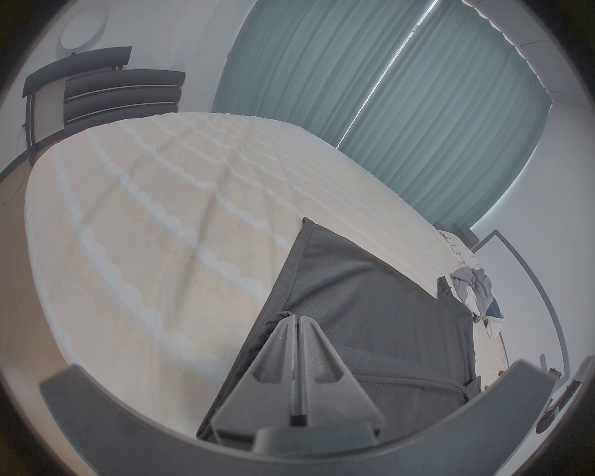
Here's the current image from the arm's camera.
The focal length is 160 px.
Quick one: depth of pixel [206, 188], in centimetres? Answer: 19.7 cm
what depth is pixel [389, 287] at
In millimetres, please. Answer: 234 mm
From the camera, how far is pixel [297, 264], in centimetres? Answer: 18.6 cm
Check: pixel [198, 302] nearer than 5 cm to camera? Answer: no
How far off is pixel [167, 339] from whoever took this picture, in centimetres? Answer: 8.3 cm
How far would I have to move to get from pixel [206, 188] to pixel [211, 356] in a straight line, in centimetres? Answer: 19.6 cm
